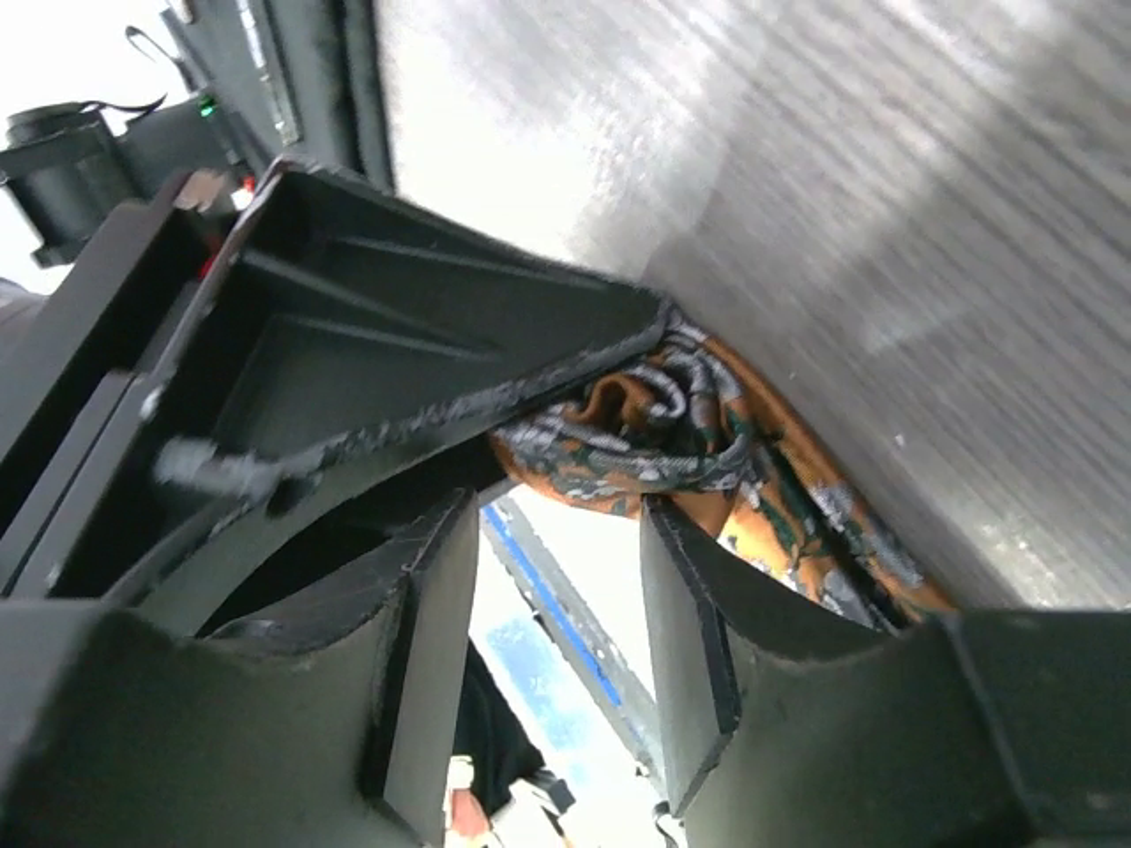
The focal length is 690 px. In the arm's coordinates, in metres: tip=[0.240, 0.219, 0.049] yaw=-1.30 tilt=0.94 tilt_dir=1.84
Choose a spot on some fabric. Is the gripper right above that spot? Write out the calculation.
Fabric: pixel (684, 424)
Where the gripper would land: (569, 498)
Error right in the image: about 0.011 m
Error up in the image: about 0.020 m
Image right, in the arm's axes = (cos(yaw), sin(yaw)) = (cos(-1.30), sin(-1.30)) = (0.267, -0.964)
Image up, in the arm's axes = (-sin(yaw), cos(yaw)) = (0.964, 0.267)
Move = error right * image right + error up * image up = 0.011 * (0.267, -0.964) + 0.020 * (0.964, 0.267) = (0.022, -0.005) m
Goal = tip + move = (0.240, 0.219) + (0.022, -0.005) = (0.262, 0.214) m
Length of the move = sqrt(0.022^2 + (-0.005)^2) = 0.023 m
Lined up (within 0.02 m)? 0.023 >= 0.02, so no
